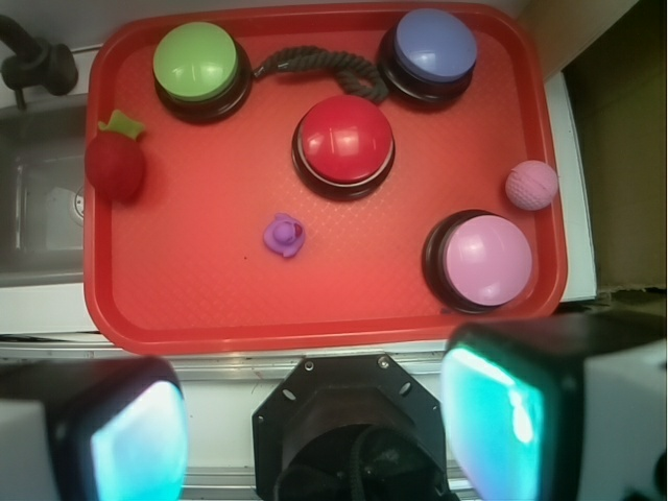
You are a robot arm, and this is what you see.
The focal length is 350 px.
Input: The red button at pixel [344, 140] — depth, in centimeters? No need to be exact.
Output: It's about 26 centimeters away.
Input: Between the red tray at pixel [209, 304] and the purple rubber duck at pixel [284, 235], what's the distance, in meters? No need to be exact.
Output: roughly 0.09 meters
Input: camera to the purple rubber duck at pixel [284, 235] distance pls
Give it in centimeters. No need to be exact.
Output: 27 centimeters or so.
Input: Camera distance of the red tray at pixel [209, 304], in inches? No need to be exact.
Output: I'd say 11 inches.
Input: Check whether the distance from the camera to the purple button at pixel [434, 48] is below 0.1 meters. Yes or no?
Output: no
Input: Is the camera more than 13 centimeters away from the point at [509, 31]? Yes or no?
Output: yes
